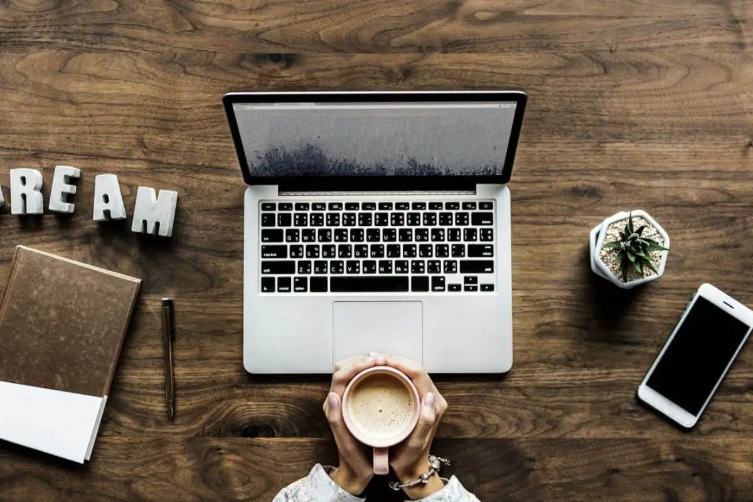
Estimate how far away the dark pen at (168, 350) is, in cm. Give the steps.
Opposite edges: (167, 297), (168, 418)
Real size parallel to the image plane ≈ 19.5 cm
Apparent size = sqrt((168 - 167)^2 + (418 - 297)^2) = 121 px
Focal length ≈ 560 px
Distance = focal length * real size / apparent size = 560 * 19.5 / 121 = 90.2 cm
